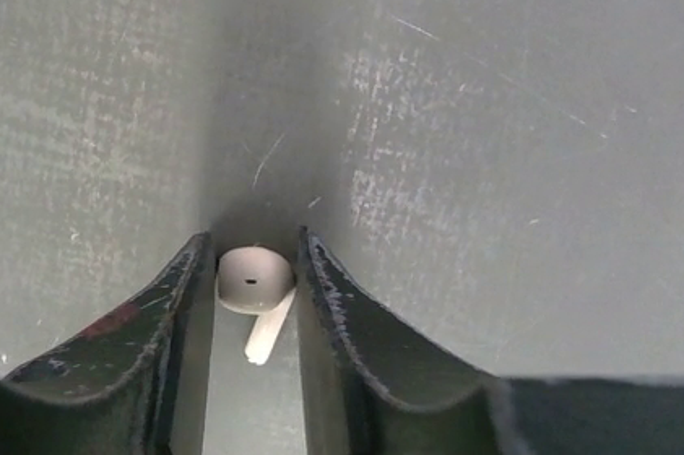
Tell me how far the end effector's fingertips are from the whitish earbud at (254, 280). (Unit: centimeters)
0.8

